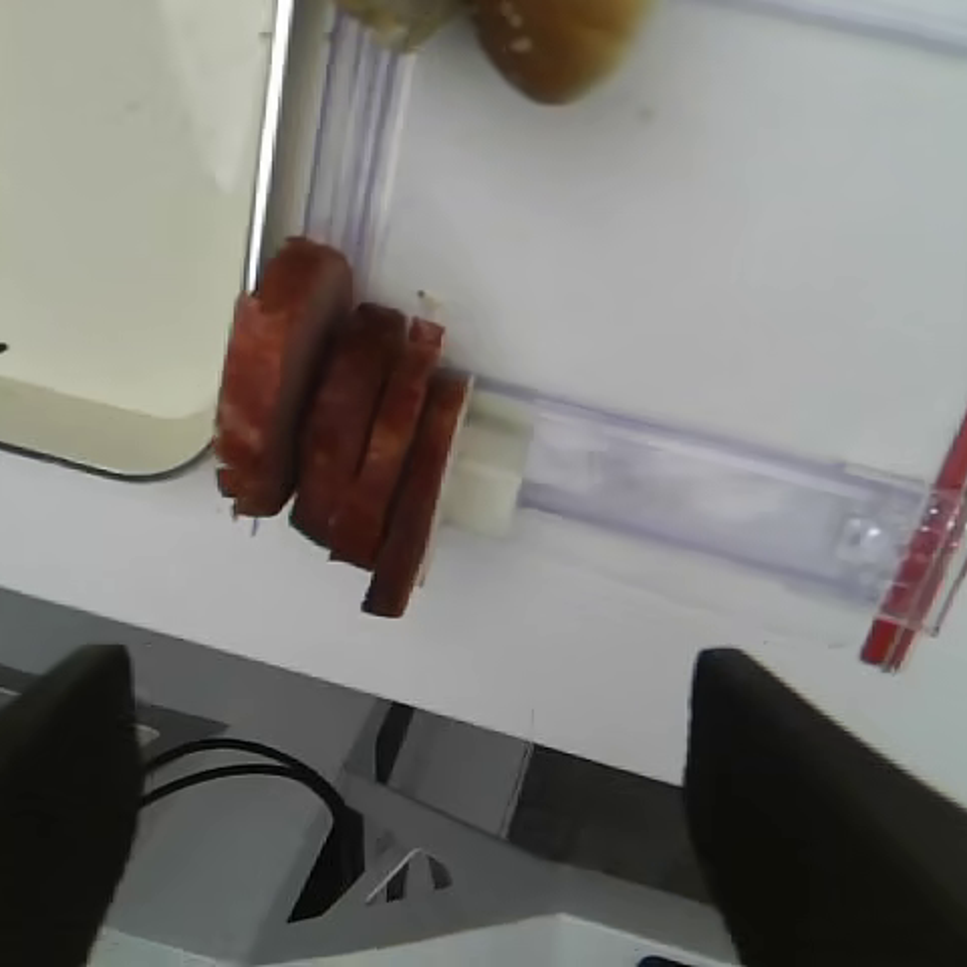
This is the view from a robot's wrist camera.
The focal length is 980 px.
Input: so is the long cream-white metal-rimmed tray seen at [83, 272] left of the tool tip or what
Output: yes
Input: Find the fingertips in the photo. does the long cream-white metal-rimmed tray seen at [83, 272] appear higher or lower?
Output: higher
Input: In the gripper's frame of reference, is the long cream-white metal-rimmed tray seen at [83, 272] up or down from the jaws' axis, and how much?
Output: up by 2.1 cm
